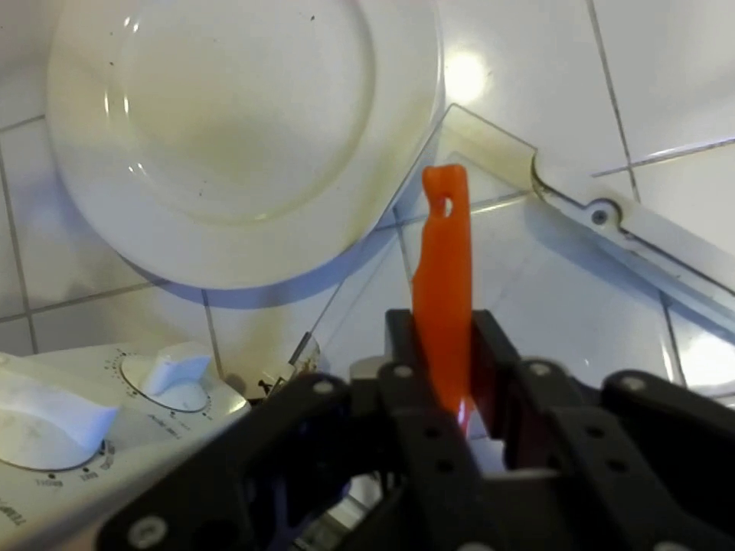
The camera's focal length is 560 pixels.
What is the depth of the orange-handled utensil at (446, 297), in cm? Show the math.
Real span ≈ 1.7 cm
Opposite edges: (412, 298), (470, 297)
Span in pixels = √((470 − 412)² + (298 − 297)²) = 58 px
Depth = focal length × real span ÷ span in pixels = 560 × 1.7 ÷ 58 = 16.4 cm
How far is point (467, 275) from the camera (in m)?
0.160
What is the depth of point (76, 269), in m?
0.327
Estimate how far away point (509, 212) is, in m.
0.277
